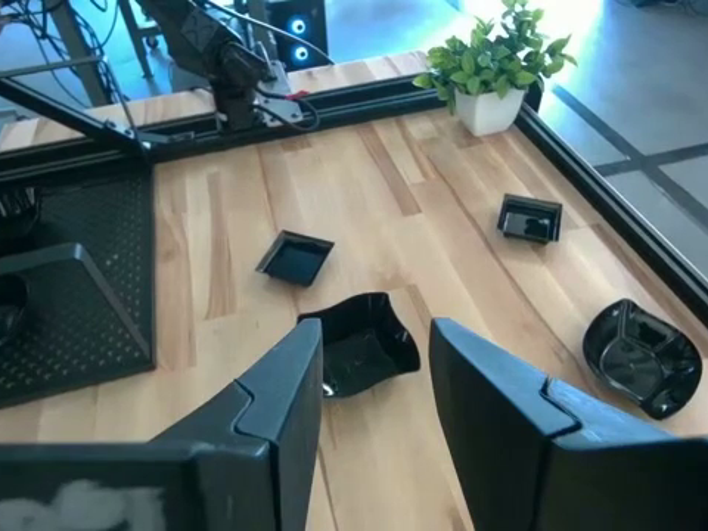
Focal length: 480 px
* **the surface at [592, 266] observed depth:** 49 cm.
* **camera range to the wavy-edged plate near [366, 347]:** 43 cm.
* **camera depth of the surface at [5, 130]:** 69 cm.
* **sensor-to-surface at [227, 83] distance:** 59 cm.
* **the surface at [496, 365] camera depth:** 8 cm.
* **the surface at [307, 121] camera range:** 65 cm.
